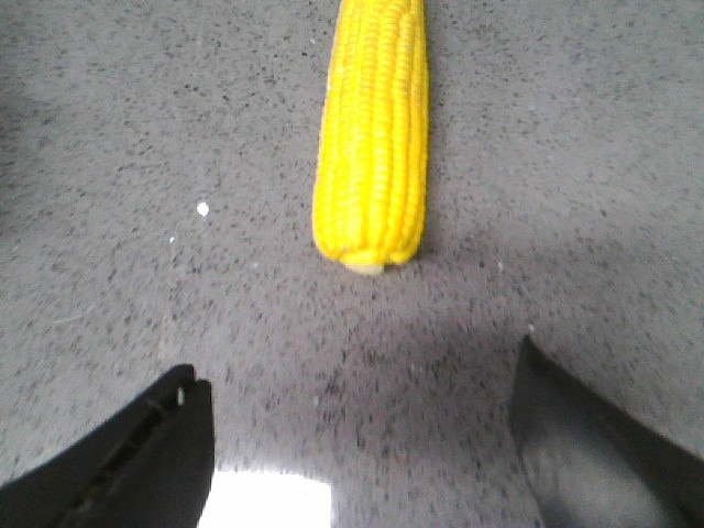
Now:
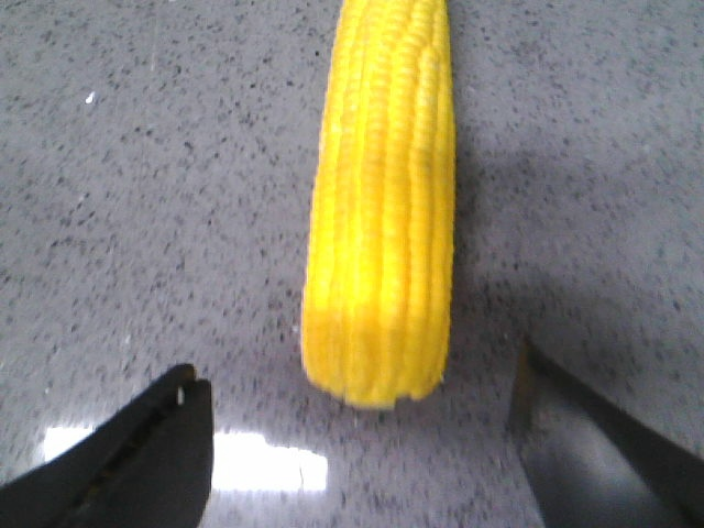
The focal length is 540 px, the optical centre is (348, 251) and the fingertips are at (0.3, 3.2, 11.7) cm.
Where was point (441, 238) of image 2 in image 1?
[417, 143]
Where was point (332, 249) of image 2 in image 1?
[337, 150]
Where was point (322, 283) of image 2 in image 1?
[329, 174]
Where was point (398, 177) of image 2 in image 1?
[384, 97]
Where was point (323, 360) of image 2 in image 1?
[330, 226]
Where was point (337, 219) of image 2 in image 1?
[340, 128]
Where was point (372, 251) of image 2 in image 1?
[365, 147]
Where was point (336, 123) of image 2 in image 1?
[339, 66]
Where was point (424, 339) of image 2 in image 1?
[403, 210]
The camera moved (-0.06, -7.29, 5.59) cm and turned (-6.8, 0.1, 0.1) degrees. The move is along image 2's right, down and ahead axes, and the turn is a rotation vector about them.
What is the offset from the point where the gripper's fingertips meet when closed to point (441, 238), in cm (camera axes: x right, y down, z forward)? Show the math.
In image 1: (417, 143)
Lens distortion: small
Corrected for the turn = (417, 143) rotated by (6.8, -0.1, -0.1) degrees = (418, 74)
Disparity in y = 74 - 238 = -164 px
Pixels from centre = 74 - 251 = -177 px
Depth = (focal length · move down - pixels from centre · move ahead) / disparity = (540 · (-7.29) - (-177) · 5.59) / (-164) = (-3936.6 - (-989.43)) / (-164) = -2947.17 / (-164) = 18.0 cm
Right of the camera = (x - centre x) · depth / focal length = (441 - 348) · 18.0 / 540 = 3.1 cm
Down from the camera = (y - centre y) · depth / focal length = (238 - 251) · 18.0 / 540 = -0.4 cm
From the fingertips = (right, down, depth) - fingertips = (3.1, -0.4, 18.0) - (0.3, 3.2, 11.7) = (2.8, -3.6, 6.3) cm
Between the fingers? no
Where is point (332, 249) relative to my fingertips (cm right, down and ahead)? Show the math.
In image 1: (337, 150)
Lens distortion: small
Corrected for the turn = (337, 150) rotated by (6.8, -0.1, -0.1) degrees = (335, 82)
Disparity in y = 82 - 249 = -167 px
Pixels from centre = 82 - 251 = -169 px
Depth = (focal length · move down - pixels from centre · move ahead) / disparity = (540 · (-7.29) - (-169) · 5.59) / (-167) = (-3936.6 - (-944.71)) / (-167) = -2991.89 / (-167) = 17.9 cm
Right of the camera = (x - centre x) · depth / focal length = (332 - 348) · 17.9 / 540 = -0.5 cm
Down from the camera = (y - centre y) · depth / focal length = (249 - 251) · 17.9 / 540 = -0.1 cm
From the fingertips = (right, down, depth) - fingertips = (-0.5, -0.1, 17.9) - (0.3, 3.2, 11.7) = (-0.8, -3.3, 6.2) cm
Between the fingers? no
